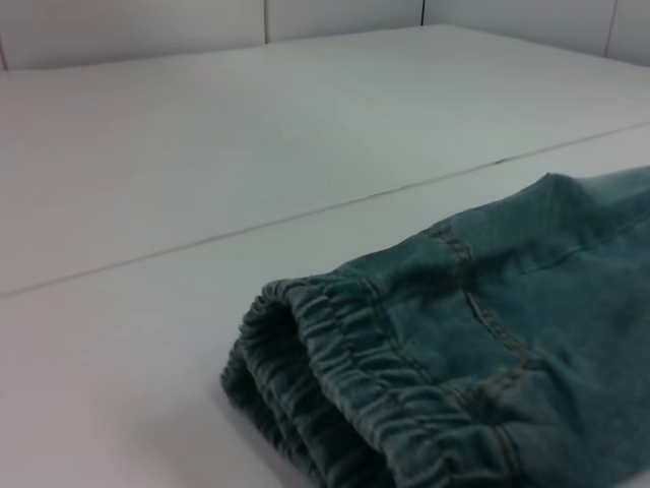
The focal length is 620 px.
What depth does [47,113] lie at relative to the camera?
675 mm

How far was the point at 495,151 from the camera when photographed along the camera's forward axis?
1.922 ft

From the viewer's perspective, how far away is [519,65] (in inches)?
36.02

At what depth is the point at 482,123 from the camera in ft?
2.178

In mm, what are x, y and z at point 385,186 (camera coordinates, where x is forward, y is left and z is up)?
(509, -55, 50)

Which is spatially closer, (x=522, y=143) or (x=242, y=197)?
(x=242, y=197)

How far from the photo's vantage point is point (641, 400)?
0.265 meters

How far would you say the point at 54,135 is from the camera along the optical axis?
1.999 feet

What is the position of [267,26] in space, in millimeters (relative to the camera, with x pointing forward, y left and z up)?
(1017, 82, 360)

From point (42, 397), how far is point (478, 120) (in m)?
0.531

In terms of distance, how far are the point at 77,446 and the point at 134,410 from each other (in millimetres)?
27

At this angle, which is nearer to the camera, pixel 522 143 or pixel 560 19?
pixel 522 143

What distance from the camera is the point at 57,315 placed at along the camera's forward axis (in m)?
0.340

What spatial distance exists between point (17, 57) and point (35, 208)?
18.21 inches

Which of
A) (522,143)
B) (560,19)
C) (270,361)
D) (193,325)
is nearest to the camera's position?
(270,361)

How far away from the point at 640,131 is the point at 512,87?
7.73 inches

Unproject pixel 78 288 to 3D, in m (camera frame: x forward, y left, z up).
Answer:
(0.365, 0.140, -0.024)

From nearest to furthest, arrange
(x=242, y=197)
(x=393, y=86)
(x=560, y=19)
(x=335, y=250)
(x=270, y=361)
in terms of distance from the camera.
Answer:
(x=270, y=361) < (x=335, y=250) < (x=242, y=197) < (x=393, y=86) < (x=560, y=19)

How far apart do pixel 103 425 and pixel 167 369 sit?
0.041 meters

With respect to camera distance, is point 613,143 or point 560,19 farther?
point 560,19

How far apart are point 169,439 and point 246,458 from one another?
3.4 cm

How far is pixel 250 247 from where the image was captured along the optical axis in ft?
1.347

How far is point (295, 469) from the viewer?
0.246 m
